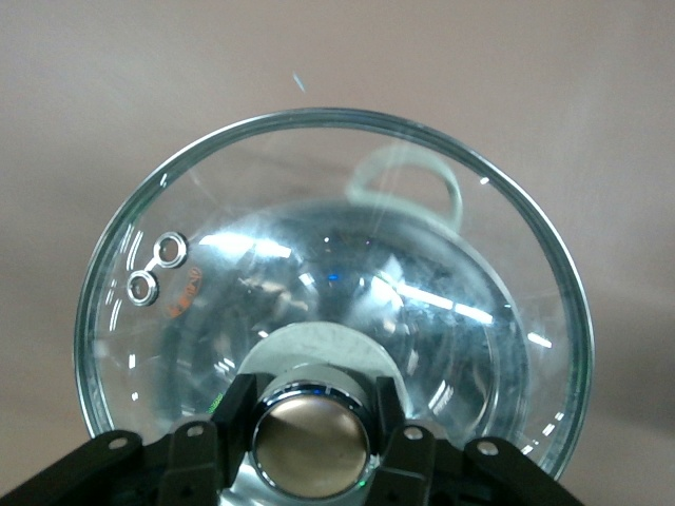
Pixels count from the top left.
### the depth at the lid near x=328, y=263?
~0.216 m

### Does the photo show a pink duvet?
no

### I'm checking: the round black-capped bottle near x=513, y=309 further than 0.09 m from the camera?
not in frame

